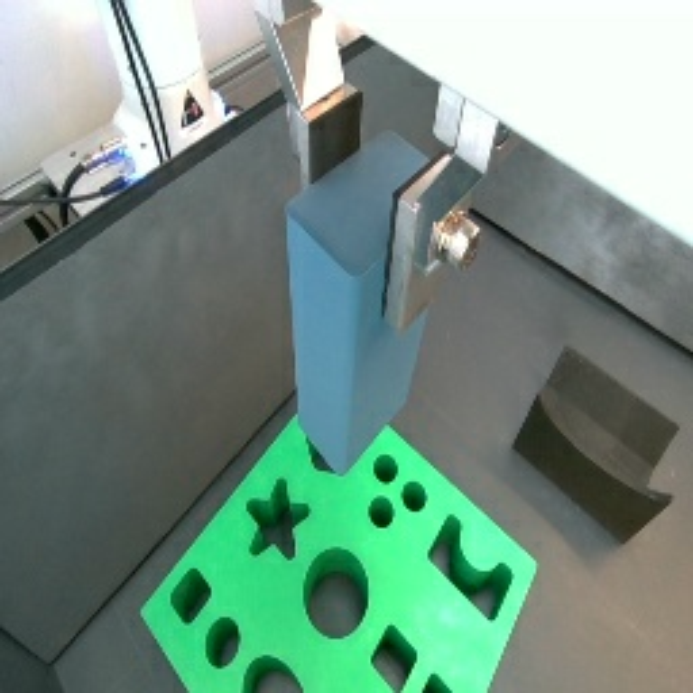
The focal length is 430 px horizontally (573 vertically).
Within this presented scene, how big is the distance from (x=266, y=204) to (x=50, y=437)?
26.3 cm

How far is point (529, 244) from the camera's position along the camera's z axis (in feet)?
1.935

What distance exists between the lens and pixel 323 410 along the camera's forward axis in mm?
180

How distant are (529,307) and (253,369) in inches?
14.01

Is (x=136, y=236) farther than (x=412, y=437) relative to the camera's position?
No

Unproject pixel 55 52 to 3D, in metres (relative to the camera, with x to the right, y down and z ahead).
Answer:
(-0.464, -0.365, 0.688)

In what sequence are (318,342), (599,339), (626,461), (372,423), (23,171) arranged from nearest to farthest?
(318,342) → (372,423) → (626,461) → (599,339) → (23,171)

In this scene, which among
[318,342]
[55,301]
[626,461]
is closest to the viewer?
[318,342]

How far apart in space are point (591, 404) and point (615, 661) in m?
0.190

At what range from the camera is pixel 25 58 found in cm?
66.4

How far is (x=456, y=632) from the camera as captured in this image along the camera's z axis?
324 mm

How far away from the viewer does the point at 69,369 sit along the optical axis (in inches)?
14.12

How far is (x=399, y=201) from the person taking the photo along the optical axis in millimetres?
112

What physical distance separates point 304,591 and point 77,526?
0.663 feet

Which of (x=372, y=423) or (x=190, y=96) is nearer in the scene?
(x=372, y=423)

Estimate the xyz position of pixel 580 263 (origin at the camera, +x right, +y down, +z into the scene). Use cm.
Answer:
(32.1, -8.5, 55.8)

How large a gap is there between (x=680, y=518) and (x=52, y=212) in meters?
0.862

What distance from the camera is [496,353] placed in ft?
1.685

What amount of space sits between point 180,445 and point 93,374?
0.092m

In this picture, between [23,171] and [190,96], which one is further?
[23,171]

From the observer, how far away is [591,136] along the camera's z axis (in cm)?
6.5

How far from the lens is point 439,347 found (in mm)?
518

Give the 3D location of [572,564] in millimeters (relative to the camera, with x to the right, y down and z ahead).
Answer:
(221, 152, 396)
